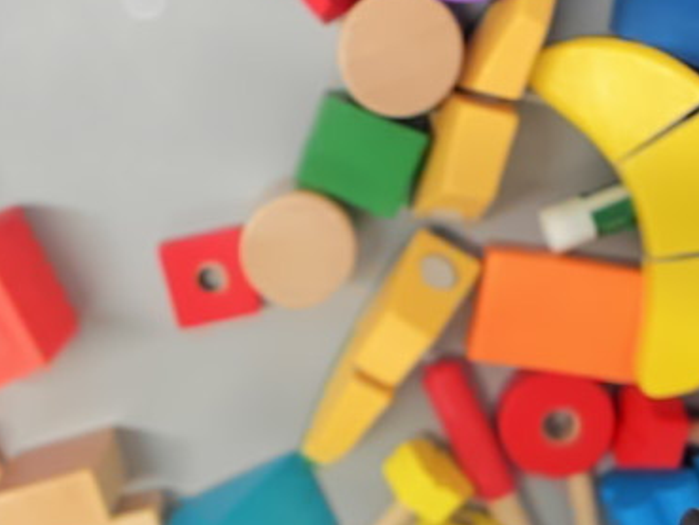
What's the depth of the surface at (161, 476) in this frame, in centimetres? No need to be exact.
41 centimetres
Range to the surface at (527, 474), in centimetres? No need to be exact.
41 centimetres
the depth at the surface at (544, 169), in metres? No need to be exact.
0.38 metres
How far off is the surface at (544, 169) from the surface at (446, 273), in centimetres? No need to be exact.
6 centimetres
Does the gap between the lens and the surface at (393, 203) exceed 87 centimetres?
no
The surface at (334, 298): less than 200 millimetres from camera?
no
